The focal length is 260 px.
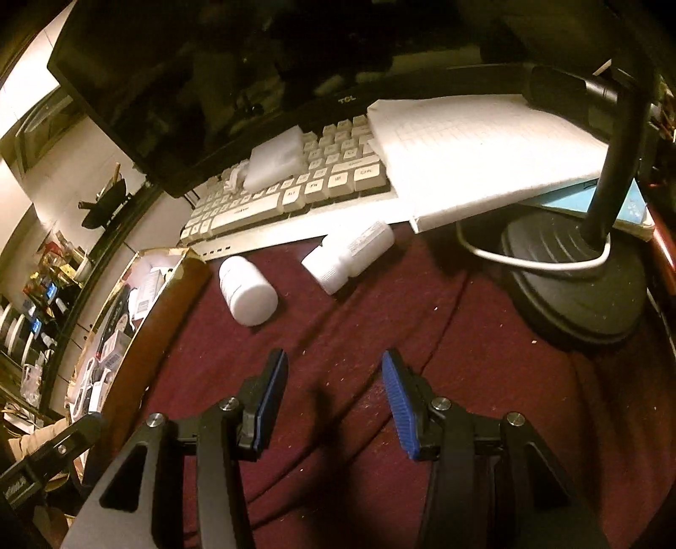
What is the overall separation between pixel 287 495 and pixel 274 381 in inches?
3.01

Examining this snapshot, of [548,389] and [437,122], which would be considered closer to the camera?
[548,389]

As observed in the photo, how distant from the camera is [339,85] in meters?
0.213

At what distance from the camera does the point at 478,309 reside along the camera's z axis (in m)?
0.126

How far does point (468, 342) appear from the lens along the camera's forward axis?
11.8 centimetres

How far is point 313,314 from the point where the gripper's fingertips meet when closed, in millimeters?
47

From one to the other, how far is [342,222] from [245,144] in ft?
0.658

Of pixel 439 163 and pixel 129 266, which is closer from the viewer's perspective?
pixel 439 163

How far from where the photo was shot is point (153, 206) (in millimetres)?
889

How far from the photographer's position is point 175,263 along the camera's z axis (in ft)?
0.989

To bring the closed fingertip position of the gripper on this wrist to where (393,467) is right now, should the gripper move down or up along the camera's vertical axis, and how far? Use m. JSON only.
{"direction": "down", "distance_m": 0.047}

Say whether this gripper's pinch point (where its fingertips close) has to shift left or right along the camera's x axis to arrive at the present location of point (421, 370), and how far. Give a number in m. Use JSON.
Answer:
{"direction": "right", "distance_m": 0.042}

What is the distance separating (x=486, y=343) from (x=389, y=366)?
2.13 inches

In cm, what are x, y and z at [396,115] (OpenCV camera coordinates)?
(5.5, -15.2, 19.3)

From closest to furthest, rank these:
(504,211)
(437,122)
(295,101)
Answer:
(504,211) < (437,122) < (295,101)

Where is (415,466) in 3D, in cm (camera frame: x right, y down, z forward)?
(3.7, 8.2, 9.4)

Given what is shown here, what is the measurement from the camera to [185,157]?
12.22 inches

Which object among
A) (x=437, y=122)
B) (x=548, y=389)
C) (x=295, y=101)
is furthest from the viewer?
(x=295, y=101)

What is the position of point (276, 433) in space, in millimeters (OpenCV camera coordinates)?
(-34, 85, 131)

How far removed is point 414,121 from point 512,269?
0.150 metres

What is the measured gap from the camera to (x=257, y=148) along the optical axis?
0.908 ft

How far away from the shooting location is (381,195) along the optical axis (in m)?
0.198

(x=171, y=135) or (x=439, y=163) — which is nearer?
(x=439, y=163)

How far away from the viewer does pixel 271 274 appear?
21.3 centimetres

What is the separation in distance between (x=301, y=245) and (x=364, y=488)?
182 millimetres

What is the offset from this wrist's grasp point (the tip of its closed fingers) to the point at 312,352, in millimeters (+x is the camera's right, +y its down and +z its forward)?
(-15, 3, 25)

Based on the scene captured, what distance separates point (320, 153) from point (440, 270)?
6.86 inches
